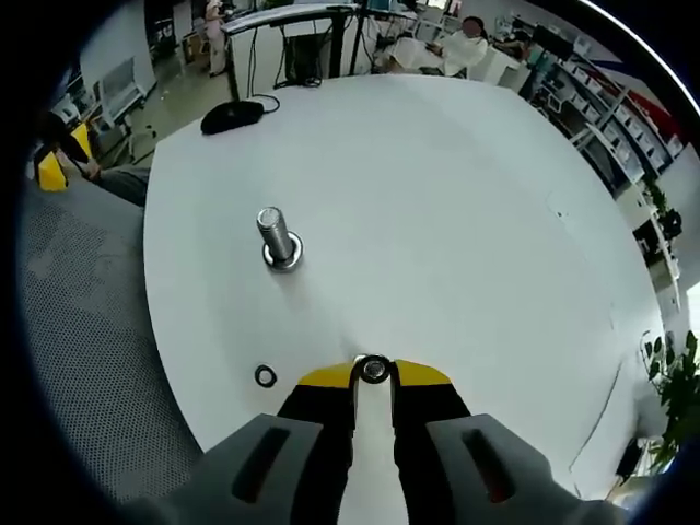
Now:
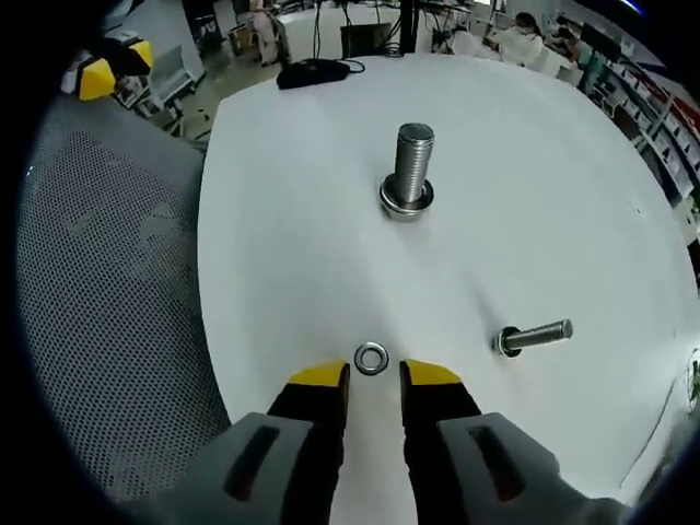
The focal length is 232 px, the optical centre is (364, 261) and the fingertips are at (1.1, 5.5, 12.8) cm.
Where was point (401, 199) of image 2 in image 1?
[278, 258]
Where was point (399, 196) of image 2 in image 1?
[276, 256]
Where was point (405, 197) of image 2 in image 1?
[279, 257]
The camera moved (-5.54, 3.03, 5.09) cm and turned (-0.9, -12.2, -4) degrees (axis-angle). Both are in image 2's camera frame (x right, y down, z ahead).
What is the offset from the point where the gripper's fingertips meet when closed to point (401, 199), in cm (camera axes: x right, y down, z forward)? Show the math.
Match in image 1: (278, 258)
Lens distortion: too large to triangulate
Estimated depth ≈ 14.4 cm
Right of the camera ≈ 2.4 cm
Down from the camera ≈ -4.0 cm
From the fingertips = (right, down, depth) - fingertips = (2.4, -4.0, 14.4) - (1.1, 5.5, 12.8) = (1.3, -9.5, 1.6) cm
Between the fingers? no
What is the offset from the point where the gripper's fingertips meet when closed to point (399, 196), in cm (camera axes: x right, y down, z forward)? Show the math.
Match in image 1: (276, 256)
Lens distortion: too large to triangulate
Estimated depth ≈ 14.3 cm
Right of the camera ≈ 2.3 cm
Down from the camera ≈ -4.2 cm
From the fingertips = (right, down, depth) - fingertips = (2.3, -4.2, 14.3) - (1.1, 5.5, 12.8) = (1.2, -9.7, 1.5) cm
Between the fingers? no
